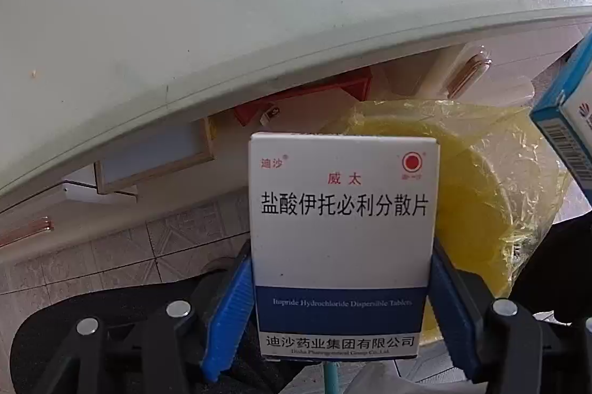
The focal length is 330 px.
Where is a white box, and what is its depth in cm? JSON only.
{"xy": [340, 210], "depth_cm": 10.1}
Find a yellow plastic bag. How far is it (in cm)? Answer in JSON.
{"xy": [504, 183], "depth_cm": 30.7}
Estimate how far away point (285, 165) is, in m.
0.099
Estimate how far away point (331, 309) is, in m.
0.104
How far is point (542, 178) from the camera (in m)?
0.292
